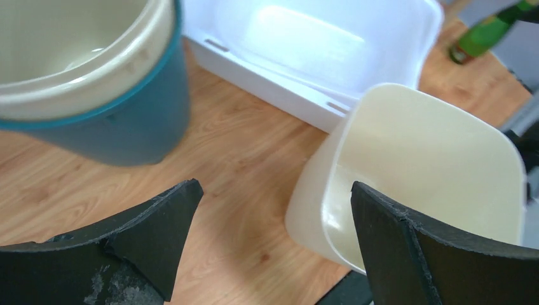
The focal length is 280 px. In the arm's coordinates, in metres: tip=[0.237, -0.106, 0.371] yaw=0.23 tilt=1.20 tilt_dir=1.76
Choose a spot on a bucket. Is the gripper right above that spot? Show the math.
Bucket: at (409, 145)
Going straight down, the gripper lands at: (248, 225)
Gap right in the picture: about 0.212 m
Gap up in the picture: about 0.101 m
Picture right, in the arm's axes = (cos(yaw), sin(yaw)) = (cos(0.23), sin(0.23)) = (0.974, 0.228)
Picture up, in the arm's axes = (-sin(yaw), cos(yaw)) = (-0.228, 0.974)
Move = gap right * picture right + gap up * picture up = 0.212 * (0.974, 0.228) + 0.101 * (-0.228, 0.974) = (0.183, 0.147) m
Target = tip + move = (0.237, -0.106) + (0.183, 0.147) = (0.420, 0.041) m
Length of the move = sqrt(0.183^2 + 0.147^2) = 0.235 m
Lined up (within 0.02 m)? 0.235 >= 0.02, so no
